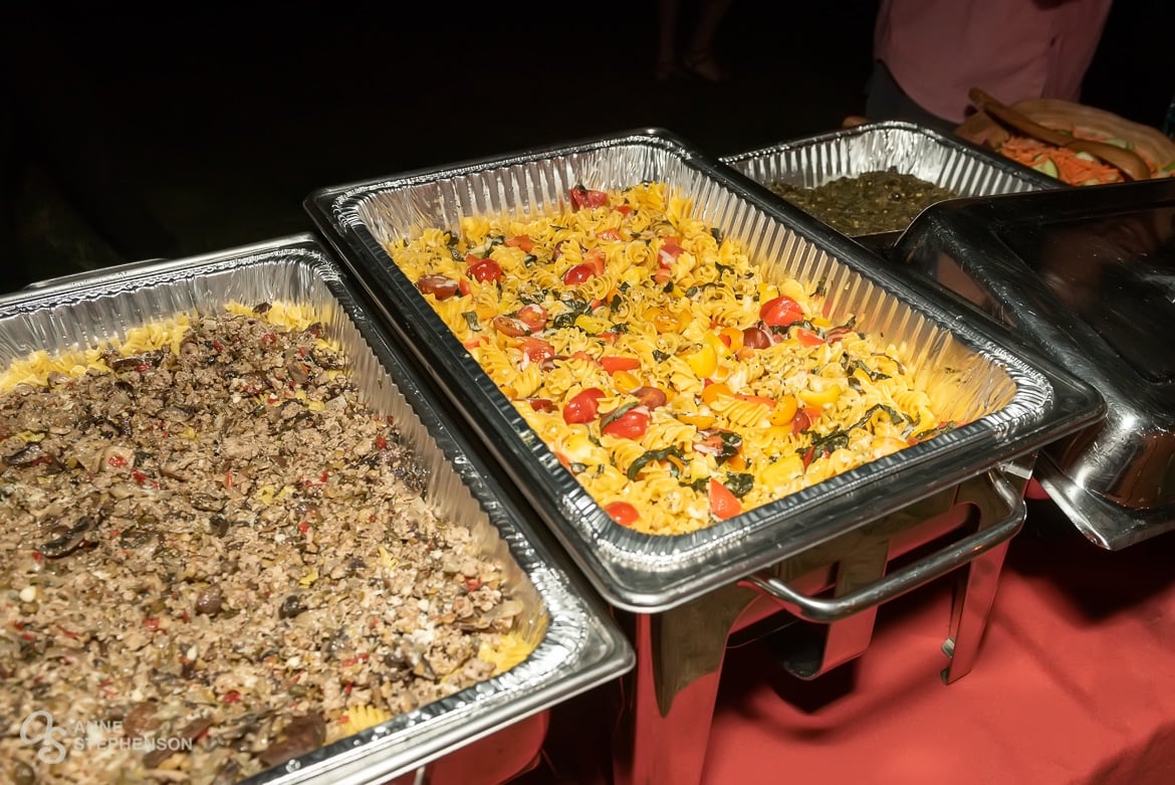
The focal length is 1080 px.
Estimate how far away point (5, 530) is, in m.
0.699
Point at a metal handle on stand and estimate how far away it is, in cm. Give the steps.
Location: (901, 576)
Endpoints: (786, 609), (1023, 520)
Size in the image = √((1023 - 786)² + (609 - 520)²) = 253 px
Actual size ≈ 15.4 cm
Distance = focal length × actual size / size in the image = 1080 × 15.4 / 253 = 65.7 cm
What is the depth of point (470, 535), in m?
0.702
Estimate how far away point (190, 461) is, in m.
0.756
